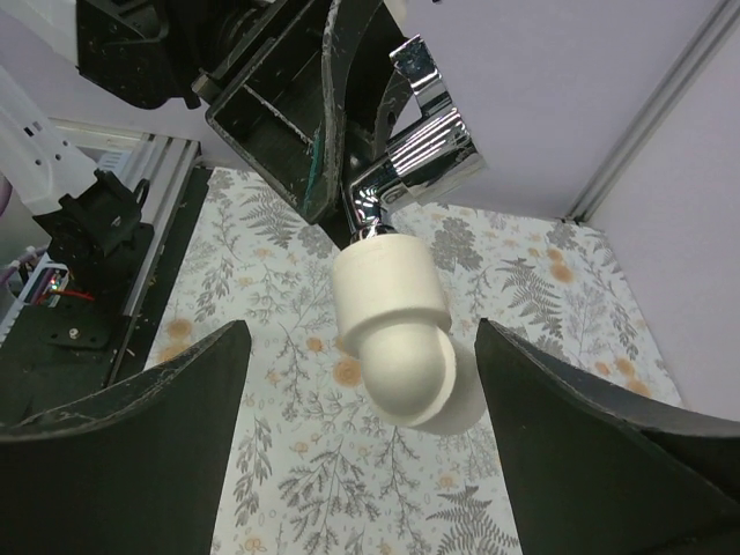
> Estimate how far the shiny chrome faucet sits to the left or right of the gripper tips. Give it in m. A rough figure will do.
right by 0.03 m
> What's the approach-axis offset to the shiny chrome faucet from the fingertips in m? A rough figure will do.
about 0.06 m
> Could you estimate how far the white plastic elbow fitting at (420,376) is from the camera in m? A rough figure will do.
about 0.12 m
